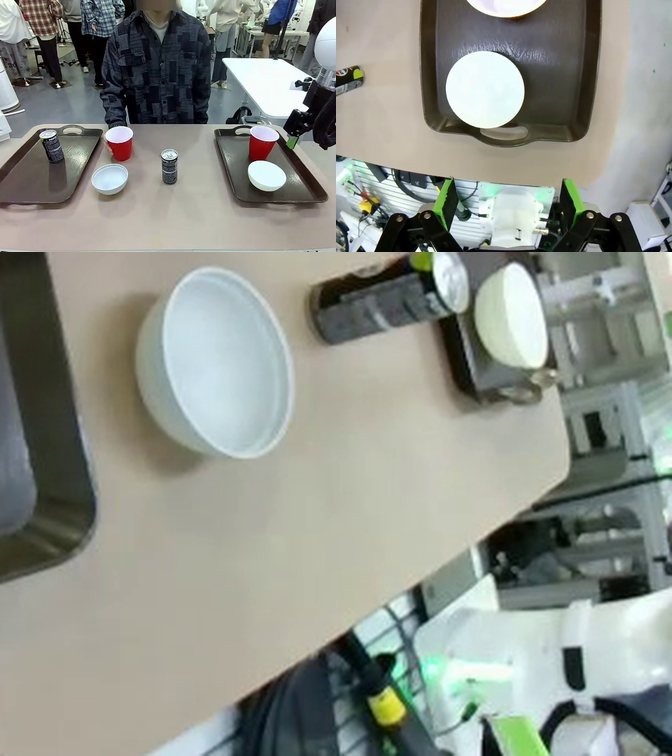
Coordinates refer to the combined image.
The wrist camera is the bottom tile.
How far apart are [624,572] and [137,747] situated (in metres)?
2.862

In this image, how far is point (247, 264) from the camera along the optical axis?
1.948 ft

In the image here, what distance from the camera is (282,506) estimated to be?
1.956 ft

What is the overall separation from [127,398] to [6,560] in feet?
0.458

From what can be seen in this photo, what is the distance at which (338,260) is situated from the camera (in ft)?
2.299

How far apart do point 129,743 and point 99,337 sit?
0.762 feet

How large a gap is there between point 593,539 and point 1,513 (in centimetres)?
290.7

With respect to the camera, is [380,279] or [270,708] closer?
[380,279]

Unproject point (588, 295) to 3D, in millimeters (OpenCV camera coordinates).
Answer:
(871, -682, 2738)

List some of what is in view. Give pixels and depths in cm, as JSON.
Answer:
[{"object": "mid-desk can", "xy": [389, 295], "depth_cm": 58.6}]

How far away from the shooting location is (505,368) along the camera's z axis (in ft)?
3.081

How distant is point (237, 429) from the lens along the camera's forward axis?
51.8cm

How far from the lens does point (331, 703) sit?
2.748ft

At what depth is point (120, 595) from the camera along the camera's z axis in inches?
18.17

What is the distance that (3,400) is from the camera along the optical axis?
1.327 feet

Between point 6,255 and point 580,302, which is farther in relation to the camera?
point 580,302

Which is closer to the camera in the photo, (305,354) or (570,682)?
(305,354)

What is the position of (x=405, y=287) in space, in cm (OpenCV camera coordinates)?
(5.1, -14.6, 56.9)
